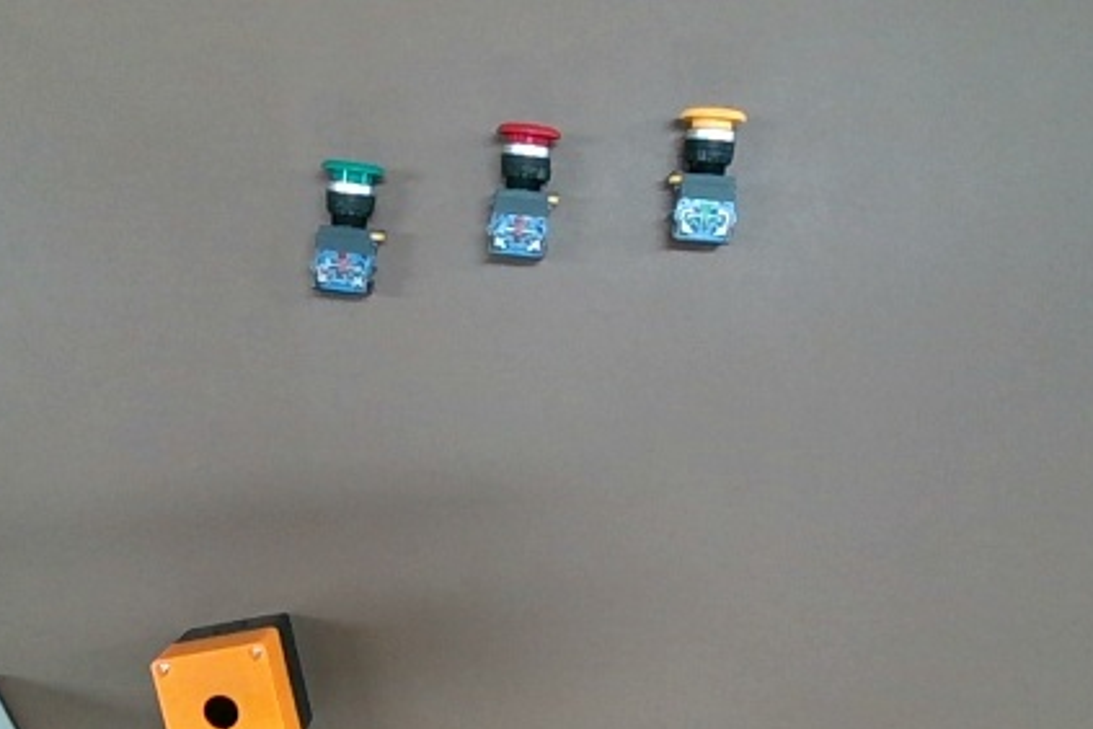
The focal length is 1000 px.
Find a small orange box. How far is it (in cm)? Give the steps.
Location: (233, 704)
Edges: (161, 709), (303, 685)
Size in pixels = sqrt((303 - 161)**2 + (709 - 685)**2) = 144 px
True size ~ 8.7 cm
Depth = focal length * true size / size in pixels = 1000 * 8.7 / 144 = 60.4 cm
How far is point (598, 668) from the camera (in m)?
0.660
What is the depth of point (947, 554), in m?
0.642
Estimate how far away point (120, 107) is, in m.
0.616
